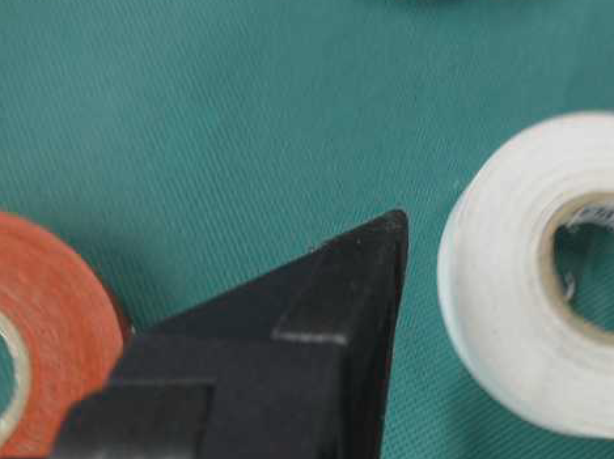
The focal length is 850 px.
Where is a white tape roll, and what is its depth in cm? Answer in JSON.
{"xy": [612, 170], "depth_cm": 20.1}
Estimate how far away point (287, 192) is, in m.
0.210
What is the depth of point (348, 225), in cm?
21.0
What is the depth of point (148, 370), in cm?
8.3
